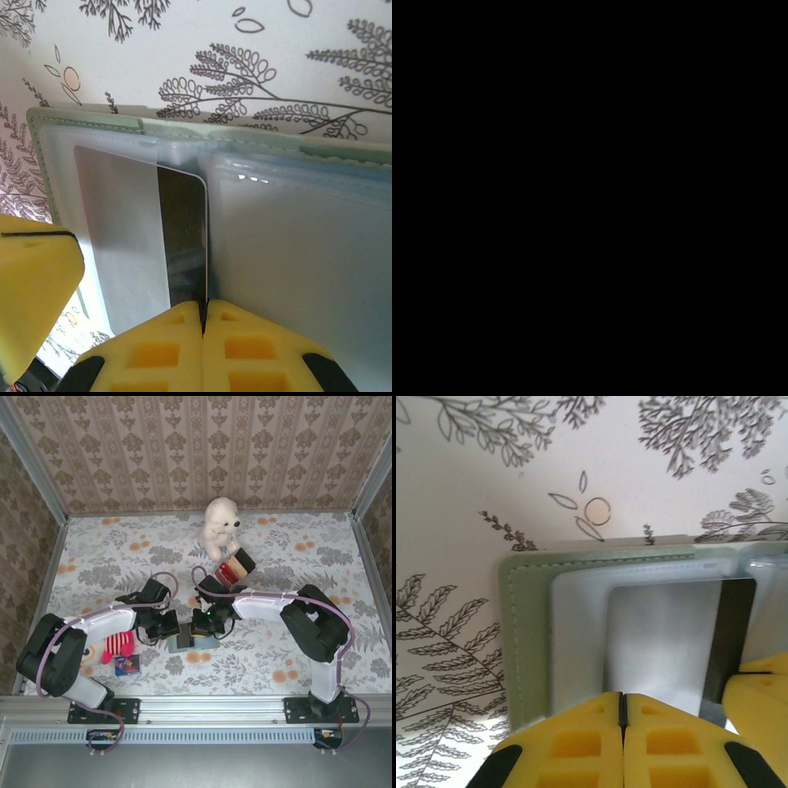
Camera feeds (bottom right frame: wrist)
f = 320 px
Should the end effector go left or right so it's aligned with the pale credit card at pixel (662, 642)?
[1] right [2] left
Answer: [1]
Quick check: fingertips to the pale credit card at pixel (662, 642), along the approach axis, how far?
Answer: 1.9 centimetres.
